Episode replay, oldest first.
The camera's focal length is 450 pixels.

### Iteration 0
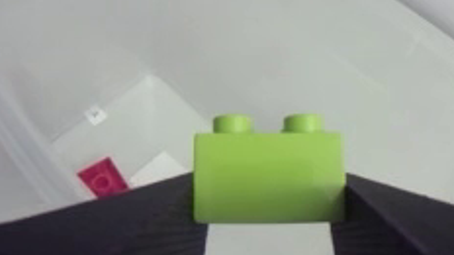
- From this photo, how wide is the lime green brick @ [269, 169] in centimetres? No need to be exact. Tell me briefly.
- Close to 2 centimeters.
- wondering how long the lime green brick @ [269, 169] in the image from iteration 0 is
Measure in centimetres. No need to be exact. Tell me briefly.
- Roughly 3 centimeters.

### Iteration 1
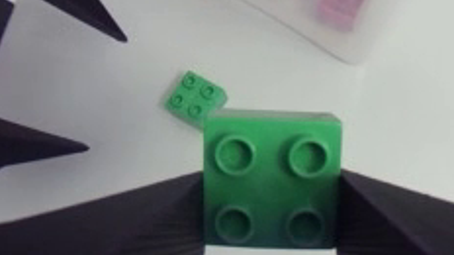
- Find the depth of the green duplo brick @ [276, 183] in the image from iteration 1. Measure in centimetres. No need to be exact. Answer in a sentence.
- It's roughly 9 centimeters from the lens.
